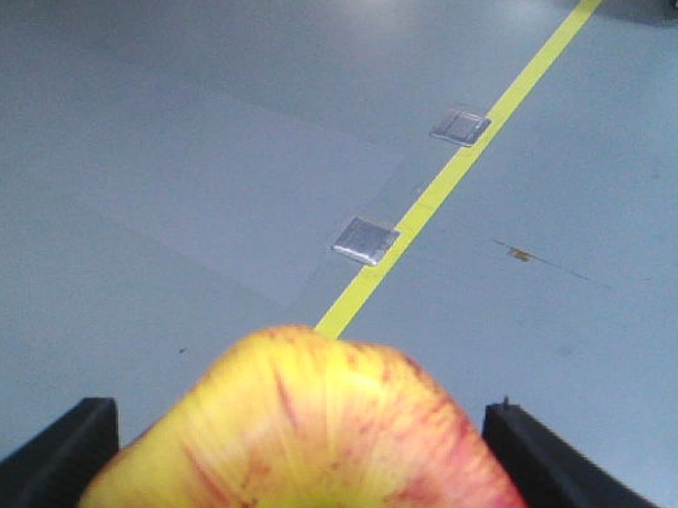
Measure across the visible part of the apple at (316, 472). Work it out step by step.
Real size ~ 6.3 cm
Opposite edges: (100, 472), (504, 472)
Size in the image = 504 - 100 = 404 px
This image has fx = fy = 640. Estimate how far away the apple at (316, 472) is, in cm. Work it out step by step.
Distance from the camera = focal length * real size / size in the image = 640 * 6.3 / 404 = 10.0 cm
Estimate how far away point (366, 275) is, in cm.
141.5
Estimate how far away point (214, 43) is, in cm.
211.9
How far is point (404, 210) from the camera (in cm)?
152.1
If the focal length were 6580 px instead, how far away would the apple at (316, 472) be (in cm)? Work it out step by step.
Distance from the camera = focal length * real size / size in the image = 6580 * 6.3 / 404 = 102.6 cm
